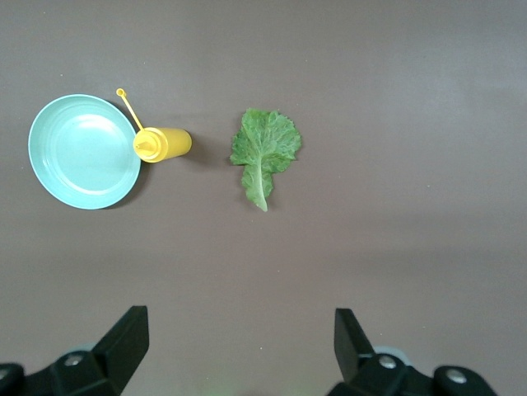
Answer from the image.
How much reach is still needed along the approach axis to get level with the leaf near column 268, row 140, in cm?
40.1 cm

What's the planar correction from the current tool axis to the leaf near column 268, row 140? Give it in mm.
19 mm right, 115 mm up

